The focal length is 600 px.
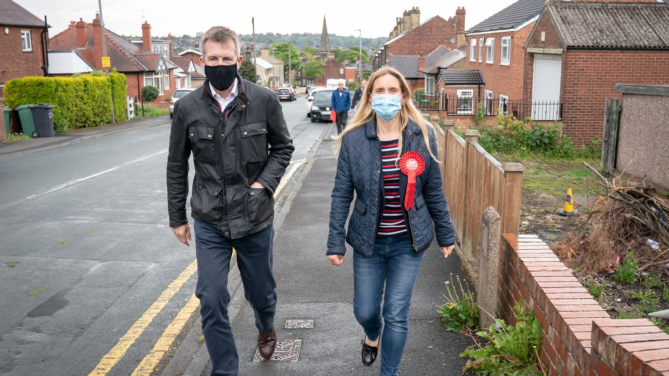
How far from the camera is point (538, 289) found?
358 cm

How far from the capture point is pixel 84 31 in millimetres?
47781

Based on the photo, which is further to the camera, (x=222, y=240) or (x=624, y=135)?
(x=624, y=135)

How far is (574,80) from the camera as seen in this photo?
1853 centimetres

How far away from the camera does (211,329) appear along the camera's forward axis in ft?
12.3

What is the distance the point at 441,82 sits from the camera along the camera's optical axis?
40781 millimetres

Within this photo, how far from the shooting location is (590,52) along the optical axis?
60.4 feet

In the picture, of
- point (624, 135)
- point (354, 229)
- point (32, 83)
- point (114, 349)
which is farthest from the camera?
point (32, 83)

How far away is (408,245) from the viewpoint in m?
3.73

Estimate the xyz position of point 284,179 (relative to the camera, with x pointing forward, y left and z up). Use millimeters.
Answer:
(12695, 1051, 179)

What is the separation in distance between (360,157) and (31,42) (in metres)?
34.5

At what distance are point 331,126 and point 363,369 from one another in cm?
2265

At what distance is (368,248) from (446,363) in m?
1.11

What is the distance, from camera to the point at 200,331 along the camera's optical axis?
4879 mm

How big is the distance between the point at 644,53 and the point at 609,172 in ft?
26.2

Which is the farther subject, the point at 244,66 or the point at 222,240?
the point at 244,66

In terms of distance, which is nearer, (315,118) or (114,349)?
(114,349)

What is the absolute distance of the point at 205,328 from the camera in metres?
3.77

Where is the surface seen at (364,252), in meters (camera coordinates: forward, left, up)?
(3.72, -0.18, -0.40)

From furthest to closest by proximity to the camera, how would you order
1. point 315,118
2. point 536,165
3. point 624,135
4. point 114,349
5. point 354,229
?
point 315,118 > point 536,165 > point 624,135 > point 114,349 > point 354,229

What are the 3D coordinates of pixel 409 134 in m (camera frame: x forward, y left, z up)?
(3.78, -0.47, 0.33)

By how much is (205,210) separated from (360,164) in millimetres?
1021

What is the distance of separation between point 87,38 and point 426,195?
50.9m
